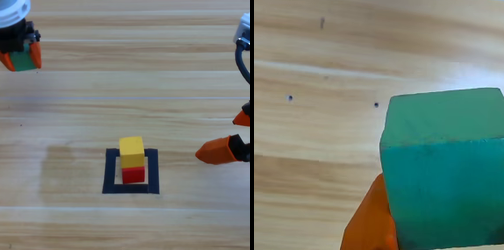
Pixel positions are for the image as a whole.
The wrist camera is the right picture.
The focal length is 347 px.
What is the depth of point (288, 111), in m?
0.274
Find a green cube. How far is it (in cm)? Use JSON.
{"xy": [453, 170], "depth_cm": 10.0}
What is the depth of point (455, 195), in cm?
10.5
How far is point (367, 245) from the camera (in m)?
0.098
